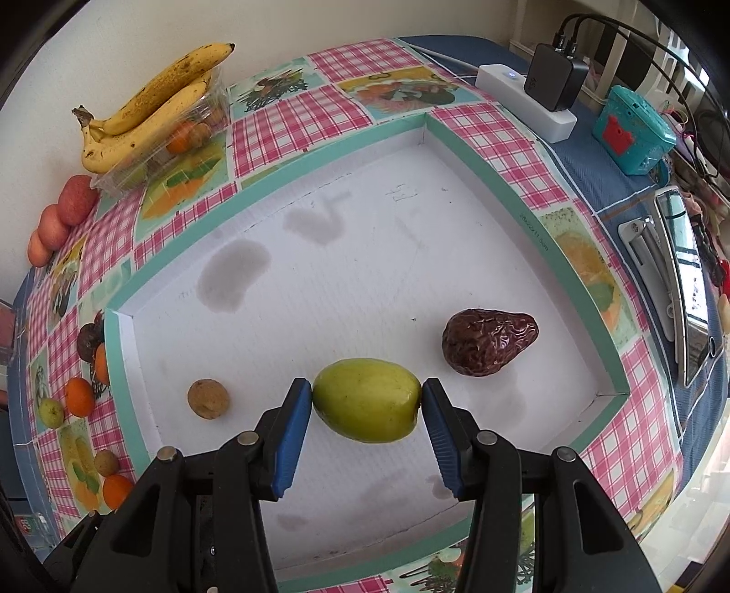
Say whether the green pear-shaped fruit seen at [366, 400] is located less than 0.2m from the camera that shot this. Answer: yes
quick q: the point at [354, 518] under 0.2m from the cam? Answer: yes
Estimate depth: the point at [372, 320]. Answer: 0.154m
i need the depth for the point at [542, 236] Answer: 0.134m
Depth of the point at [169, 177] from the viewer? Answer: 0.216m
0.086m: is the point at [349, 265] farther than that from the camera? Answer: yes
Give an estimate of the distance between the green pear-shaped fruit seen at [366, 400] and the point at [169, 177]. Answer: 0.292m
